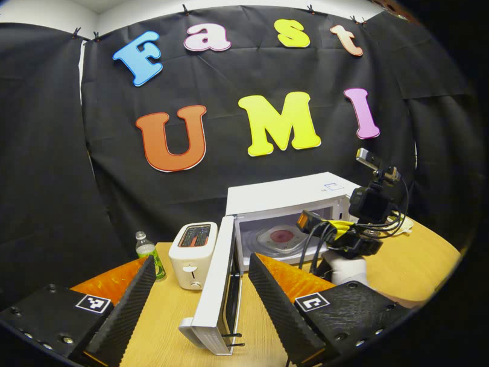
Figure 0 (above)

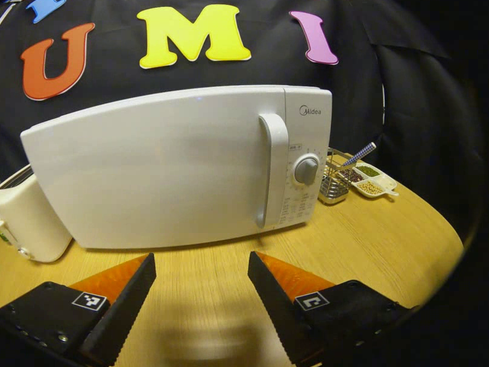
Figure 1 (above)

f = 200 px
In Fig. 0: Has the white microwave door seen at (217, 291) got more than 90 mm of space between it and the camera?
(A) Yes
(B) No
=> (A)
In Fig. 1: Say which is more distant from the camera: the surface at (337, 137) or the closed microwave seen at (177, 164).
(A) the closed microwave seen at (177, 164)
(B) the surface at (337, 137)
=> (B)
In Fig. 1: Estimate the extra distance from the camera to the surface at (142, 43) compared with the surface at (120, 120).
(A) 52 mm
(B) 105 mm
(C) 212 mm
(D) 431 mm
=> (C)
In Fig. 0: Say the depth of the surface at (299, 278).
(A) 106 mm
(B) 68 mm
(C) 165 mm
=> (A)
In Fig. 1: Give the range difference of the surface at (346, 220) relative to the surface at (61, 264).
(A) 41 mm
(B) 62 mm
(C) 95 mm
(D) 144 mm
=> (D)
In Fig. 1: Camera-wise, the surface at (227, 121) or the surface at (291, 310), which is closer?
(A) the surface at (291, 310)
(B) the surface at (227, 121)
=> (A)
